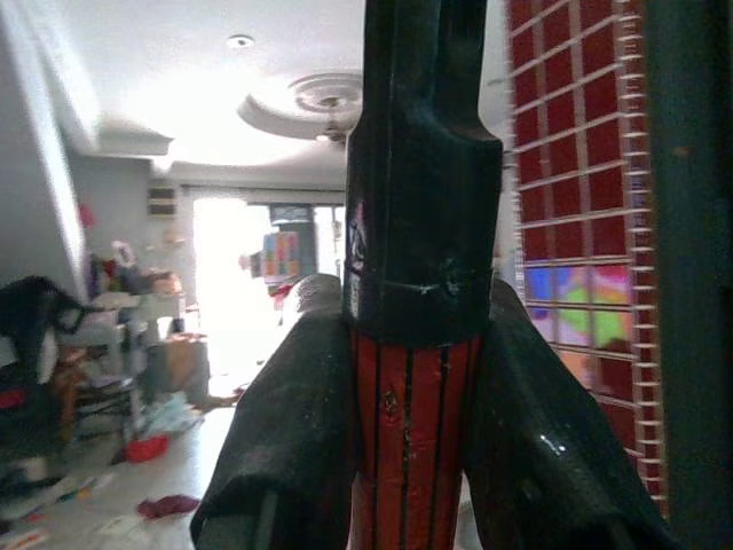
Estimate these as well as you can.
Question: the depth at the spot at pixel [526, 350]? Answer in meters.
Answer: 0.066 meters

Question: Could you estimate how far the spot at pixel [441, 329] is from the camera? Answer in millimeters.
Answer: 65 millimeters

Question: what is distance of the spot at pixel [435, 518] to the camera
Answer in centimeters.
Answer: 7.8 centimeters

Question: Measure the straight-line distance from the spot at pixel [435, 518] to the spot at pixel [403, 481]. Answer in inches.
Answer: 0.4 inches

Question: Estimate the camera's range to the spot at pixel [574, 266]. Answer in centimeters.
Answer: 56.5 centimeters

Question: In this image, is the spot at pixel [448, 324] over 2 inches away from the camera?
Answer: Yep

